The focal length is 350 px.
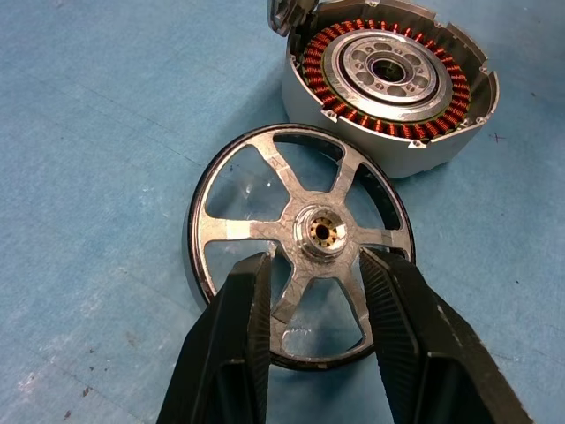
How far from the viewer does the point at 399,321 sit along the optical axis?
69 millimetres

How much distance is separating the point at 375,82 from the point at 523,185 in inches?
3.67

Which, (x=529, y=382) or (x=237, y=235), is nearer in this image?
(x=237, y=235)

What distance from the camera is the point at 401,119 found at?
0.466 ft

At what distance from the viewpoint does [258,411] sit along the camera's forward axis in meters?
0.068

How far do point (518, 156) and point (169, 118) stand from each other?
177mm

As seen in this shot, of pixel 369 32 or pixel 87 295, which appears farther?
pixel 369 32

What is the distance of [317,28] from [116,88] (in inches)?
3.95

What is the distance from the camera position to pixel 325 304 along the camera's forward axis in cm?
13.1

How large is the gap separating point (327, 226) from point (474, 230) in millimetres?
85

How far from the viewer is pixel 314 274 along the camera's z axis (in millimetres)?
106

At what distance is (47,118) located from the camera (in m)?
0.147

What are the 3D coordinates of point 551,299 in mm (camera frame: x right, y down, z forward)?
(113, 35, 145)

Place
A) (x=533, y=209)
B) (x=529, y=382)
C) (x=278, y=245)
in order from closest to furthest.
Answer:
(x=278, y=245) < (x=529, y=382) < (x=533, y=209)

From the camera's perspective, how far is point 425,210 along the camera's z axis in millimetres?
156

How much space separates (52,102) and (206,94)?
0.068 meters

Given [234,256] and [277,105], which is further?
[277,105]

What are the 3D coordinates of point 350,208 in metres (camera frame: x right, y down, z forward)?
(0.029, -0.004, 0.150)

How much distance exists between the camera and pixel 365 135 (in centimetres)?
12.9

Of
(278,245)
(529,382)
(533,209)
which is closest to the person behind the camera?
(278,245)

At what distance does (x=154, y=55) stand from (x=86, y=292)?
4.80 inches

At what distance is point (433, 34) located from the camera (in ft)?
0.562

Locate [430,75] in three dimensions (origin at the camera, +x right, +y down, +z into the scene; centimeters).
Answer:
(6.6, -6.4, 15.5)
